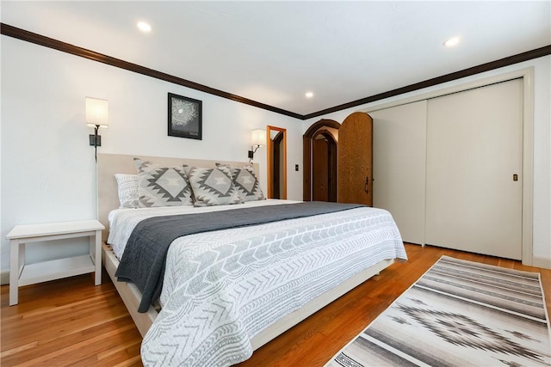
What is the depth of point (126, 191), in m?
2.430
